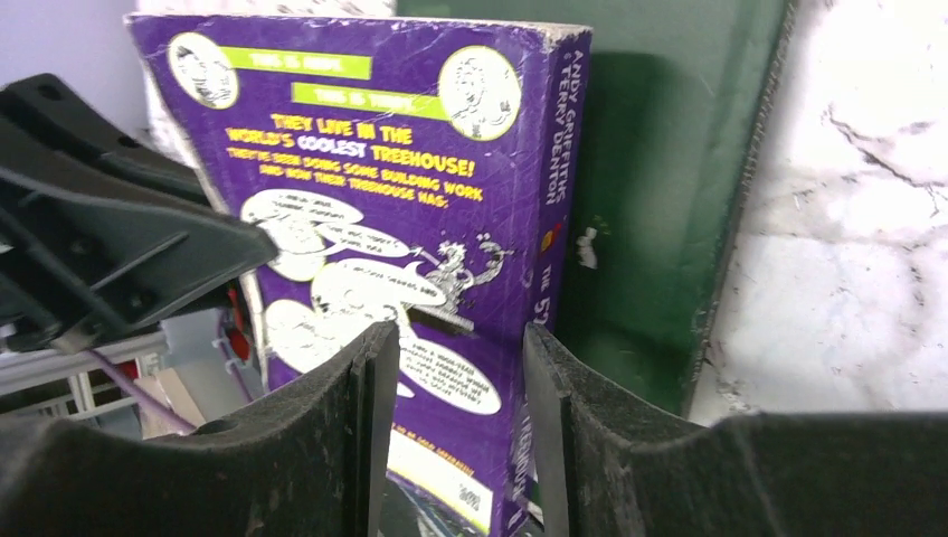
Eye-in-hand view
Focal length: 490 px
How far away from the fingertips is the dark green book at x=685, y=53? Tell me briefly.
roughly 4.0 in
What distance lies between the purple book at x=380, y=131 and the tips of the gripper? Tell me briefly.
Roughly 2.5 in.
